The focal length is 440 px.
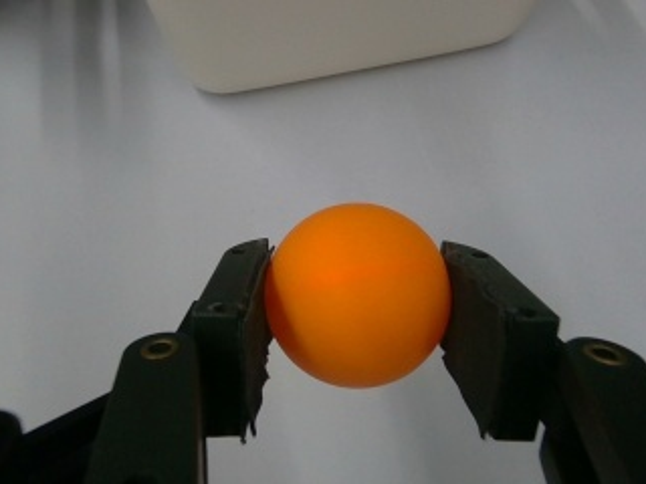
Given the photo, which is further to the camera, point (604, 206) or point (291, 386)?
point (604, 206)

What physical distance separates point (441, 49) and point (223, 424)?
290 millimetres

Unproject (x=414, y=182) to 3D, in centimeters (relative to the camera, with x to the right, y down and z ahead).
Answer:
(5.7, -3.7, 27.5)

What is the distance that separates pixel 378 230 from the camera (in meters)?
0.080

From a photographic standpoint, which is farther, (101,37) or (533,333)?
(101,37)

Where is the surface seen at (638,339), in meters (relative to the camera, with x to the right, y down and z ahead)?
(0.170, 0.053, 0.240)

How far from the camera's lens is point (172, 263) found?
9.83 inches

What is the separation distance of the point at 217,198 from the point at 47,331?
0.119 m

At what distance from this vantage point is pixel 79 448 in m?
0.060

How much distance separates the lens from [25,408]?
0.715 ft

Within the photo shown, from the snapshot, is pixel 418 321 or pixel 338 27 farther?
pixel 338 27

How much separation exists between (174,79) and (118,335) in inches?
6.99

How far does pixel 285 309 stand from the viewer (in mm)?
80

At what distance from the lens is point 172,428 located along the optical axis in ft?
0.161

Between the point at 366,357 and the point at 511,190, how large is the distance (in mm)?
231

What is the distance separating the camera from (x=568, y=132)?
0.293 metres

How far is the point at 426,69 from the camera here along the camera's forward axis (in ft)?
1.017
